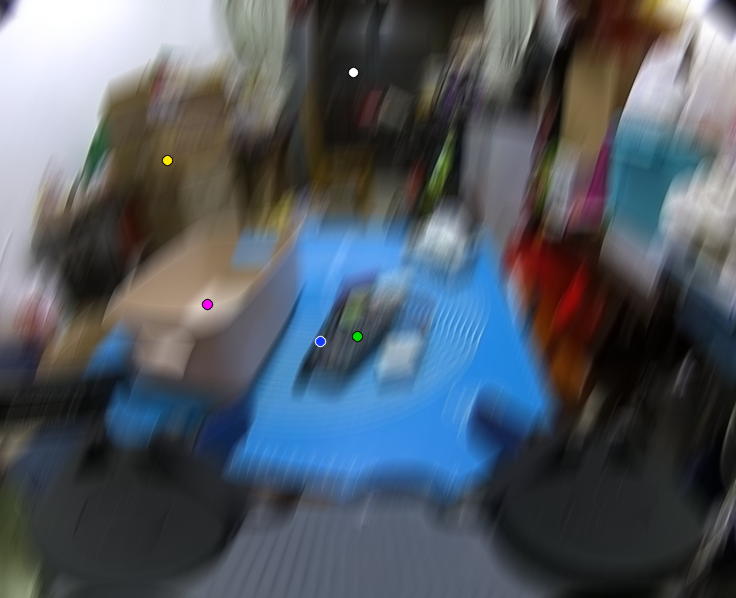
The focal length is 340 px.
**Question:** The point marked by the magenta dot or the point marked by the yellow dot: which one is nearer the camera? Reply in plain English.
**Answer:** the point marked by the magenta dot

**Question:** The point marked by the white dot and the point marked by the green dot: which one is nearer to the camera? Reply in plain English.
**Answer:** The point marked by the green dot, I think.

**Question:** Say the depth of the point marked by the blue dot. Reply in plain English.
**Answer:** About 46 centimeters from the camera.

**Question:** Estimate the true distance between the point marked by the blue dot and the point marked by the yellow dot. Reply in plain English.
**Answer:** Just about 94 centimeters.

